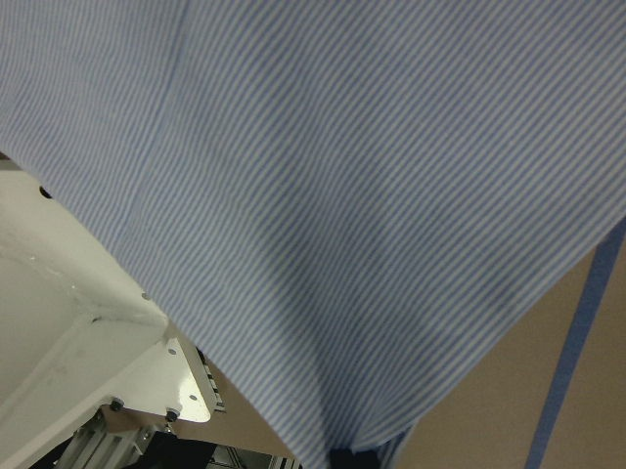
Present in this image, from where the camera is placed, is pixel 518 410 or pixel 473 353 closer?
pixel 473 353

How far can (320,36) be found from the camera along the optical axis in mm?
164

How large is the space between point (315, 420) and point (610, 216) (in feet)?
0.392

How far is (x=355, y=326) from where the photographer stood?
163 millimetres

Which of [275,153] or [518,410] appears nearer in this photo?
[275,153]

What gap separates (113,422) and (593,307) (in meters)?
0.440

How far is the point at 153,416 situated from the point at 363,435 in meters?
0.354

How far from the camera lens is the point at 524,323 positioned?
270mm

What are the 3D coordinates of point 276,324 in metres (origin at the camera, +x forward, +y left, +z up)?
(0.161, 0.014, -0.033)

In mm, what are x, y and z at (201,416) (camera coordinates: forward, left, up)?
(397, 99, -161)

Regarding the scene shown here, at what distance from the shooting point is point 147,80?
179 mm

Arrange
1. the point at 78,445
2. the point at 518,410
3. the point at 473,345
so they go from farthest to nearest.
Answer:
1. the point at 78,445
2. the point at 518,410
3. the point at 473,345

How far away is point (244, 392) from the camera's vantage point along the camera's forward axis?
0.525 feet

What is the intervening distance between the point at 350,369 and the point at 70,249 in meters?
0.245

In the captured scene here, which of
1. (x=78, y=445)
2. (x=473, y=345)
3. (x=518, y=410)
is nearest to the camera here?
(x=473, y=345)

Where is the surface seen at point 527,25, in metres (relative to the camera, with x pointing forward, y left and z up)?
(0.160, -0.076, 0.074)

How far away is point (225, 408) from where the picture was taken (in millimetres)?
405

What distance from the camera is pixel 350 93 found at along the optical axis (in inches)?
6.51

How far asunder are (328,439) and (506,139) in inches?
4.75

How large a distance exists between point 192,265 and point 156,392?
27.2 centimetres

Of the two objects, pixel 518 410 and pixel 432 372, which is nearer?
pixel 432 372

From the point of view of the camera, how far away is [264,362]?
6.30 inches

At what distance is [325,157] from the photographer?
0.166 metres
